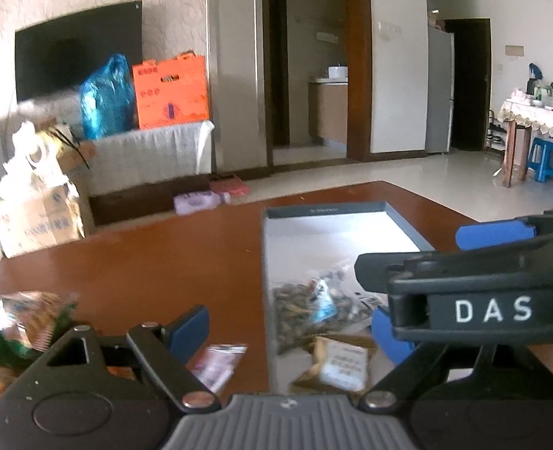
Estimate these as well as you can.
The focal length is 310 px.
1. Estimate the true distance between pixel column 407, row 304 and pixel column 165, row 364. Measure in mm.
I get 74 mm.
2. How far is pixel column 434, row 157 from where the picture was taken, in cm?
Around 304.1 cm.
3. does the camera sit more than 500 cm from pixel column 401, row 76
no
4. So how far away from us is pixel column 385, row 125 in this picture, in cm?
The camera is 269.7 cm from pixel column 385, row 125.
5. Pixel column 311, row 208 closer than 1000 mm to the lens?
yes
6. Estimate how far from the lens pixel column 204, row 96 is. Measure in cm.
Roughly 157.1 cm from the viewpoint.
